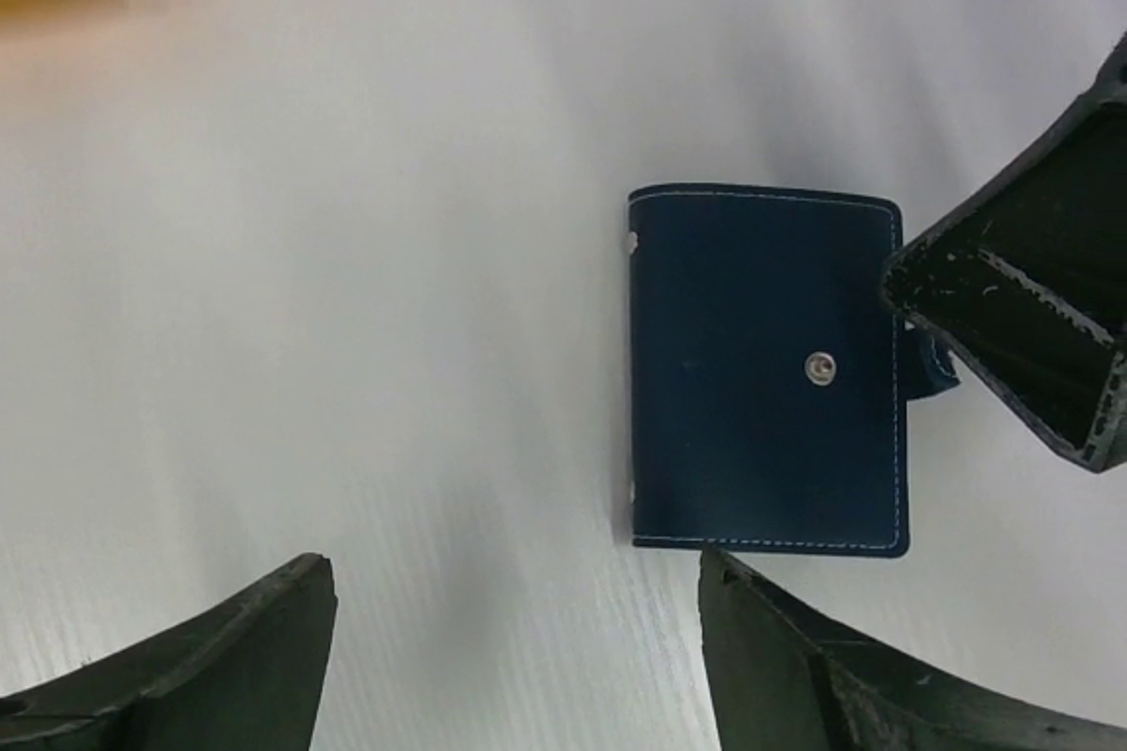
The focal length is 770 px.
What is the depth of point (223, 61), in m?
0.222
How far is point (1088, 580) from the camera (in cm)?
24.0
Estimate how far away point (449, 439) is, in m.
0.220
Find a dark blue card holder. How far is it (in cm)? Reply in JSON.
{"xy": [775, 368], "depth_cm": 21.3}
